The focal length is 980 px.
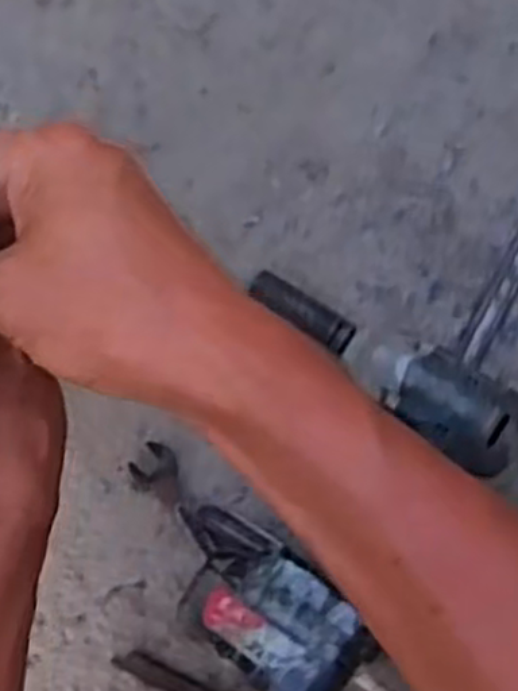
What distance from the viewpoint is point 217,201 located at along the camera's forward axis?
708 mm

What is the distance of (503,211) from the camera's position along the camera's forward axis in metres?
0.68

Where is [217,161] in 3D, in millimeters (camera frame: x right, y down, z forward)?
(-30, -133, 707)

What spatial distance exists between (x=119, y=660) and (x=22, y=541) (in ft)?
1.15

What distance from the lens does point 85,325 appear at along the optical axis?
12.34 inches

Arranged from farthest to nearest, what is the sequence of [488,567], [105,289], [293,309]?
1. [293,309]
2. [105,289]
3. [488,567]

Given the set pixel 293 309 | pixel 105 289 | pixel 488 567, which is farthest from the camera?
pixel 293 309

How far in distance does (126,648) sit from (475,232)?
384 millimetres

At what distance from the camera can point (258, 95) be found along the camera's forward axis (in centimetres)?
70.1

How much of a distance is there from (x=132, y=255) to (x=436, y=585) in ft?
0.45

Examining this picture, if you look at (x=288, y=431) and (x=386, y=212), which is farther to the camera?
(x=386, y=212)

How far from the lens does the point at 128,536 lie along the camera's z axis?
2.303ft

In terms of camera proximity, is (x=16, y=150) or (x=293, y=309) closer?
(x=16, y=150)

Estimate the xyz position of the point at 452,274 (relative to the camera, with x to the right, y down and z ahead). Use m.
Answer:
(0.137, -0.050, 0.691)

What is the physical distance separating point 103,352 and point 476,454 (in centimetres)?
36.0

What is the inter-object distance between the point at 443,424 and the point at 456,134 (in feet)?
0.68

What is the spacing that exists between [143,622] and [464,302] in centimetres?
32.2

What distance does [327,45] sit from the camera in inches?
27.42

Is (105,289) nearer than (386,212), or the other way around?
(105,289)

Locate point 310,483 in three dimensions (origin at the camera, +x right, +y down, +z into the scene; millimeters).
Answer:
(16, 42, 299)

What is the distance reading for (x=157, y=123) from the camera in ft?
2.34

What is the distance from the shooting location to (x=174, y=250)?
0.32 metres

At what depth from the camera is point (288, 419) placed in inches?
11.60
